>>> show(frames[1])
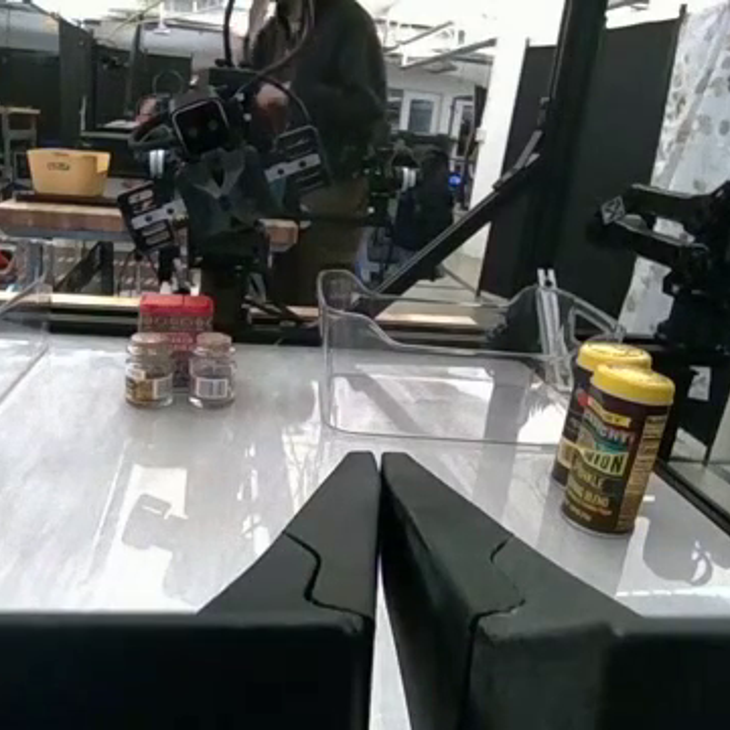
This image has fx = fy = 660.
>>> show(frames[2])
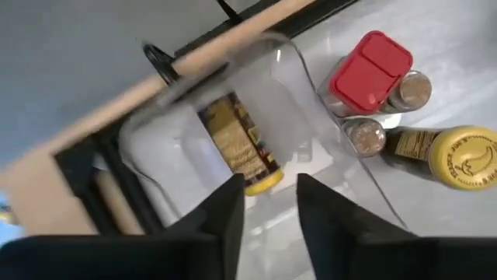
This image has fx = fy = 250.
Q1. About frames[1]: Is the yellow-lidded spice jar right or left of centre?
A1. right

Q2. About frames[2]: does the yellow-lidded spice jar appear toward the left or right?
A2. right

